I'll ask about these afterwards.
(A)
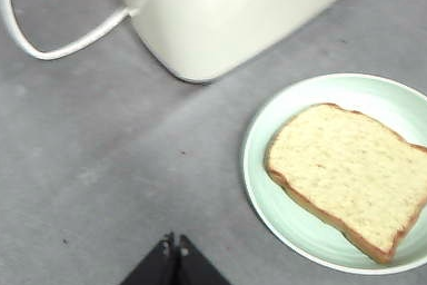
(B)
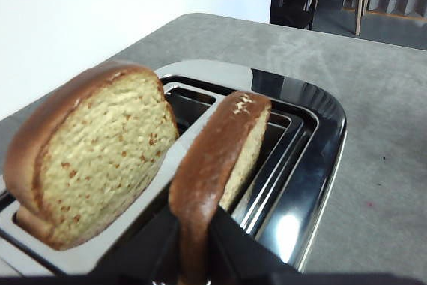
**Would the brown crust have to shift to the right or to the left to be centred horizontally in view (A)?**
Left.

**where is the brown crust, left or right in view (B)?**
Left.

